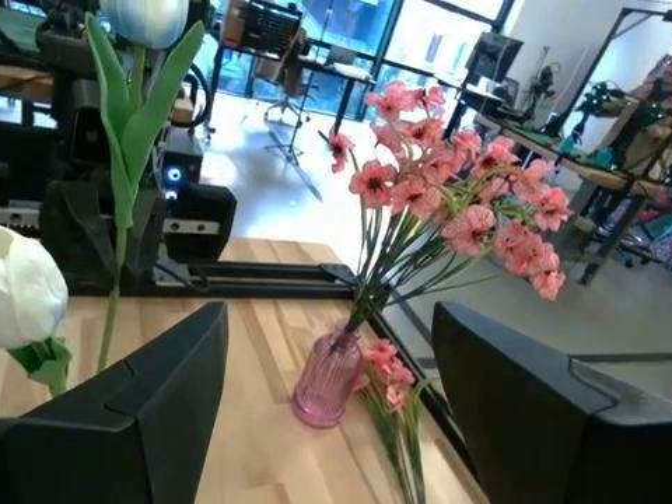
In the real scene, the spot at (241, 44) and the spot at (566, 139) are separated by 111 inches, point to point.
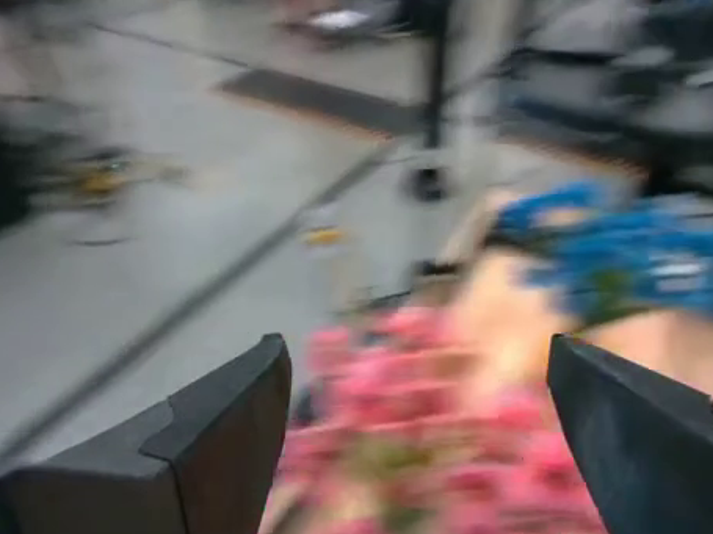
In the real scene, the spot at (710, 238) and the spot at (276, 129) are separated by 113 inches, point to point.
